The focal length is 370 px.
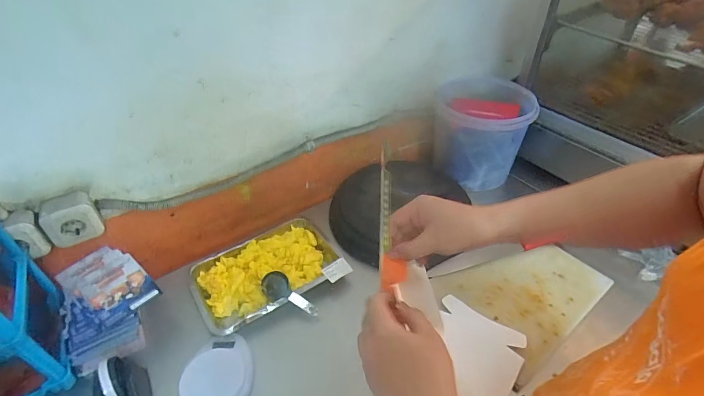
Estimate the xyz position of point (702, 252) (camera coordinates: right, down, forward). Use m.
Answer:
(0.254, 0.039, 0.272)

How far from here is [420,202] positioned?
1.548ft

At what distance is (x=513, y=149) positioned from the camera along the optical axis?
920 mm

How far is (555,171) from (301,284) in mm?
757

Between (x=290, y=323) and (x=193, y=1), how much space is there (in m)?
0.598

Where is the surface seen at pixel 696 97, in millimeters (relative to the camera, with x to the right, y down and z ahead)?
(900, -264, 979)

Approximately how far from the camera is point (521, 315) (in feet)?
2.389

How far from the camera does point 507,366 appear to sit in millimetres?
661

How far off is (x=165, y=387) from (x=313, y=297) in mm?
314

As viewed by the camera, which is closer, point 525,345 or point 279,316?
point 525,345

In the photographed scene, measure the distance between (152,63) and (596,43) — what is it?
1.043 metres

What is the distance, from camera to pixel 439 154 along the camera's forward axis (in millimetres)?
1085

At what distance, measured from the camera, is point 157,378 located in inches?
26.56

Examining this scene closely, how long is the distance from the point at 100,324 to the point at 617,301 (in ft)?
3.162

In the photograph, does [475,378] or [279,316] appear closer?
[475,378]

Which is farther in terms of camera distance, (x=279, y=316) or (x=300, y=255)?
(x=300, y=255)

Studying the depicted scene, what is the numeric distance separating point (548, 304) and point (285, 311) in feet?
1.728

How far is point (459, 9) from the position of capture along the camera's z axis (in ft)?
3.011

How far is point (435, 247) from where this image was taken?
461 mm

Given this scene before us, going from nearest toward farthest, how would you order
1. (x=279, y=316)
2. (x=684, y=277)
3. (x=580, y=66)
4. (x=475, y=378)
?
(x=684, y=277) → (x=475, y=378) → (x=279, y=316) → (x=580, y=66)

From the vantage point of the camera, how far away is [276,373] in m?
0.715

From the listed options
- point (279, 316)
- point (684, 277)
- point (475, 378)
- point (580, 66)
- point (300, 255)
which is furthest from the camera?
point (580, 66)

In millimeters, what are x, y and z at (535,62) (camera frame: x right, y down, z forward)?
(454, -336, 929)
